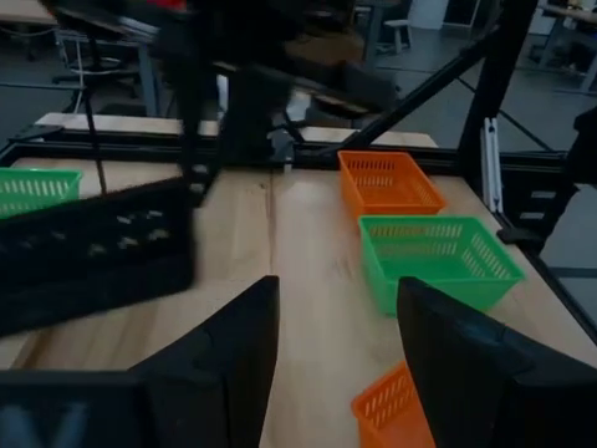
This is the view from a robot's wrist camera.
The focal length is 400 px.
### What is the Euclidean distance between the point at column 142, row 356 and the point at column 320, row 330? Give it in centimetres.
Just about 16.6 cm.

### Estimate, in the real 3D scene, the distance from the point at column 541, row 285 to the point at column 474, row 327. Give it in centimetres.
roughly 49.0 cm

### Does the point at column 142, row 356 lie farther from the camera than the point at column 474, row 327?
Yes

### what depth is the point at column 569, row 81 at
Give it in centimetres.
Roughly 462.2 cm from the viewpoint.

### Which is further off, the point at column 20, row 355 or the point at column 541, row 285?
The point at column 541, row 285 is the farther one.

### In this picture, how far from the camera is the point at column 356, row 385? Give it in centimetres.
35.1 cm or so.

